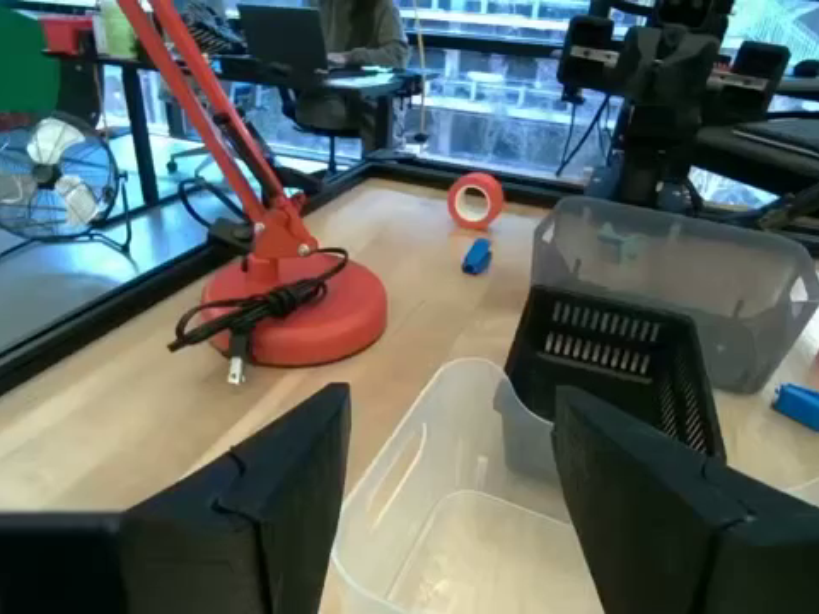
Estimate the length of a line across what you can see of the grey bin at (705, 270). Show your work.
Real size ≈ 22.1 cm
Edge pixels: (560, 203), (795, 337)
Apparent size = √((795 − 560)² + (337 − 203)²) = 271 px
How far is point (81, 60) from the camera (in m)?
2.371
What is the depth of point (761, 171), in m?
0.846
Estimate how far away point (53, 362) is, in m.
0.382
